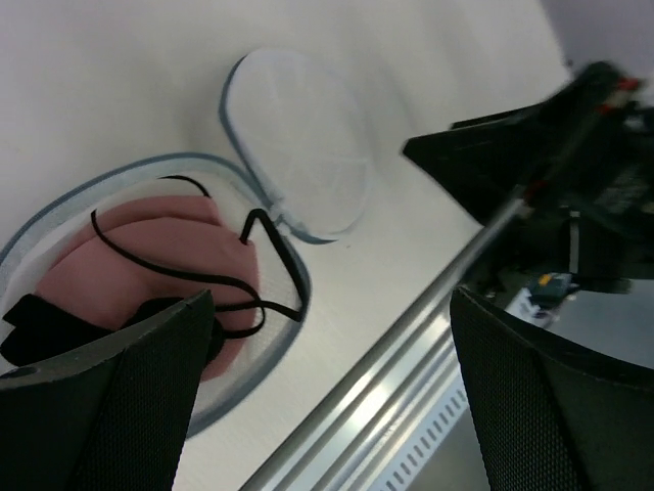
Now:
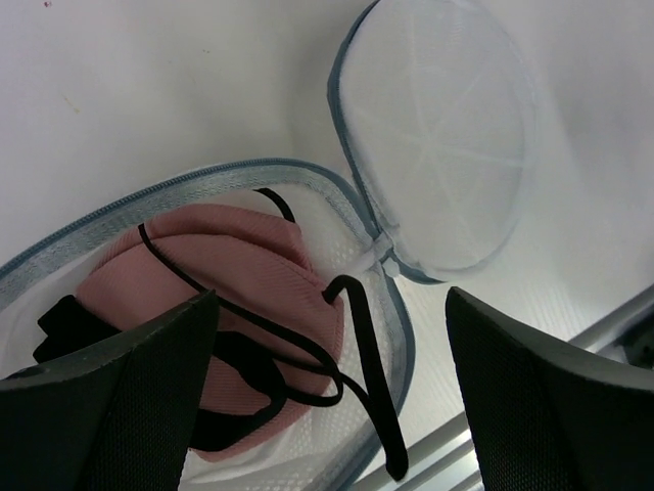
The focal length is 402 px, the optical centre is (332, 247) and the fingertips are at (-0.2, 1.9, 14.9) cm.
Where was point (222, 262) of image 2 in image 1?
[162, 238]
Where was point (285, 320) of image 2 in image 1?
[215, 269]
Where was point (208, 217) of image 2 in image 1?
[145, 207]
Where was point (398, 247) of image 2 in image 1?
[286, 214]
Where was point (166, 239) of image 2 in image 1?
[115, 230]
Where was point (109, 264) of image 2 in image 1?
[66, 259]
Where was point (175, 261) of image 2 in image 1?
[125, 247]
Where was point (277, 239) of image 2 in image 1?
[200, 212]
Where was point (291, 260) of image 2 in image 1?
[212, 224]
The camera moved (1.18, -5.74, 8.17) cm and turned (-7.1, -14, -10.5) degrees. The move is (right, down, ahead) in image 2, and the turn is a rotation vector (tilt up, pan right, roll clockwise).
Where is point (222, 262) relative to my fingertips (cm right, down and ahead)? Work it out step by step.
Match in image 1: (162, 238)
Lens distortion: small
With the camera's turn undone = (162, 238) rotated by (7.1, 14, 10.5) degrees = (276, 169)
Parallax in y = 169 - 262 = -93 px
Pixels from centre = 169 - 247 = -78 px
Depth = (focal length * move down - pixels from centre * move ahead) / parallax = (402 * (-5.74) - (-78) * 8.17) / (-93) = (-2307.48 - (-637.26)) / (-93) = -1670.22 / (-93) = 18.0 cm
Right of the camera = (x - centre x) * depth / focal length = (222 - 332) * 18.0 / 402 = -4.9 cm
Down from the camera = (y - centre y) * depth / focal length = (262 - 247) * 18.0 / 402 = 0.7 cm
Offset = (right, down, depth) - fingertips = (-4.9, 0.7, 18.0) - (-0.2, 1.9, 14.9) = (-4.7, -1.2, 3.1) cm
Between the fingers? no
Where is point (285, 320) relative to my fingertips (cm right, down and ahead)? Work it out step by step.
Match in image 1: (215, 269)
Lens distortion: small
With the camera's turn undone = (215, 269) rotated by (7.1, 14, 10.5) degrees = (318, 207)
Parallax in y = 207 - 320 = -113 px
Pixels from centre = 207 - 247 = -40 px
Depth = (focal length * move down - pixels from centre * move ahead) / parallax = (402 * (-5.74) - (-40) * 8.17) / (-113) = (-2307.48 - (-326.8)) / (-113) = -1980.68 / (-113) = 17.5 cm
Right of the camera = (x - centre x) * depth / focal length = (285 - 332) * 17.5 / 402 = -2.0 cm
Down from the camera = (y - centre y) * depth / focal length = (320 - 247) * 17.5 / 402 = 3.2 cm
Offset = (right, down, depth) - fingertips = (-2.0, 3.2, 17.5) - (-0.2, 1.9, 14.9) = (-1.8, 1.3, 2.6) cm
Between the fingers? no
